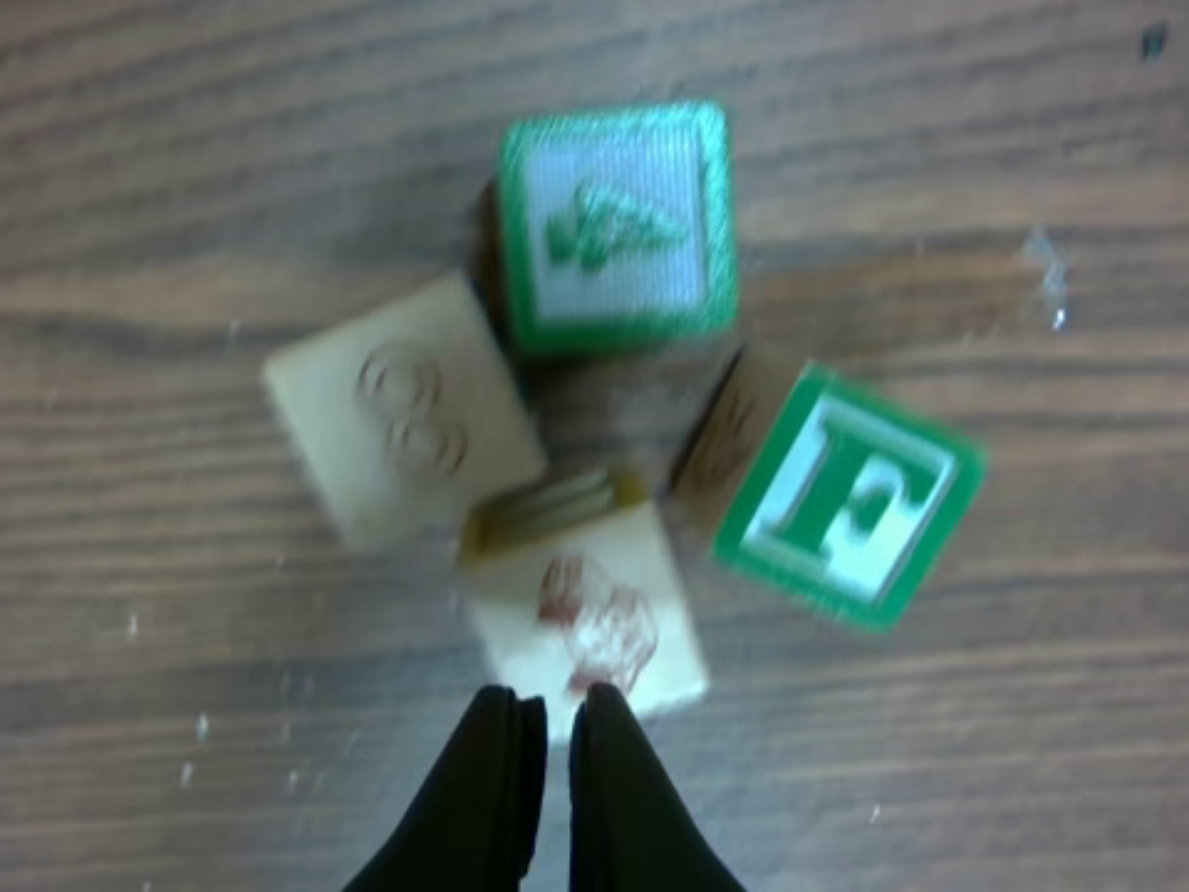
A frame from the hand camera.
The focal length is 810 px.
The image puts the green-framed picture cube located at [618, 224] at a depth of 10.4 cm.
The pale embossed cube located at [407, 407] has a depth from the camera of 10.8 cm.
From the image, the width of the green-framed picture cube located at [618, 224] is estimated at 3.1 cm.
